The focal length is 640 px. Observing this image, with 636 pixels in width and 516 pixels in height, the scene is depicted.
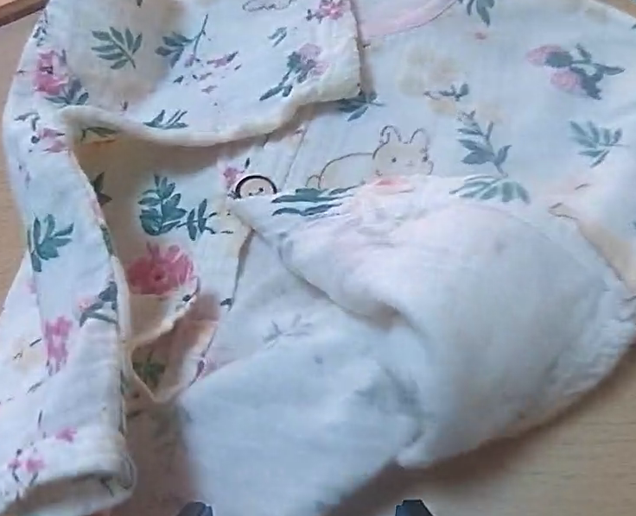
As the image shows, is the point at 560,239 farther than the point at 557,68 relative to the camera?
No

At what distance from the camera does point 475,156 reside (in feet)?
0.749

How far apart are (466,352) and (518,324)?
19 millimetres

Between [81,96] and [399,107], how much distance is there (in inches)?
5.33

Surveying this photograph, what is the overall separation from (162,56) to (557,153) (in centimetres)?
18.5

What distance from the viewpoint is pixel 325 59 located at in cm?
26.4

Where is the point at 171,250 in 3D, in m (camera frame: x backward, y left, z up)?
(-0.236, 0.054, 0.003)

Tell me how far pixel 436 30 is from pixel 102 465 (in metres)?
0.221

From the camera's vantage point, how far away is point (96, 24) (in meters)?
0.263

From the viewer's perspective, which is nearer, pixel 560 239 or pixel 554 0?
pixel 560 239

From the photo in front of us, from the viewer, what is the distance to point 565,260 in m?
0.169

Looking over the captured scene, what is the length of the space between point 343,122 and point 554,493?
0.157 metres

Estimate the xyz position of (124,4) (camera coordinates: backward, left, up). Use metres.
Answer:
(-0.269, 0.086, 0.119)

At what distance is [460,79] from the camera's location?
250mm

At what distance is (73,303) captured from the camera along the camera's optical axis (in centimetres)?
19.3

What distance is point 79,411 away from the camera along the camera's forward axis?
6.50 inches

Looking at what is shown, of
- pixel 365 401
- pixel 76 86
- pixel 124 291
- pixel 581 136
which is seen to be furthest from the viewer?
pixel 76 86

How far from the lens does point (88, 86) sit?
0.265 metres

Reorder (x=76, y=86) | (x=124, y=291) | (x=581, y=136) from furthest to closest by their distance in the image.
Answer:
1. (x=76, y=86)
2. (x=581, y=136)
3. (x=124, y=291)

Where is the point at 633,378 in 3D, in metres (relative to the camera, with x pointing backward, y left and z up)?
(-0.183, -0.100, -0.035)

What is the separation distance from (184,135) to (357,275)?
0.120m

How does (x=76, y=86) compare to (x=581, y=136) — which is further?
(x=76, y=86)

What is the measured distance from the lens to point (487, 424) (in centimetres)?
15.2
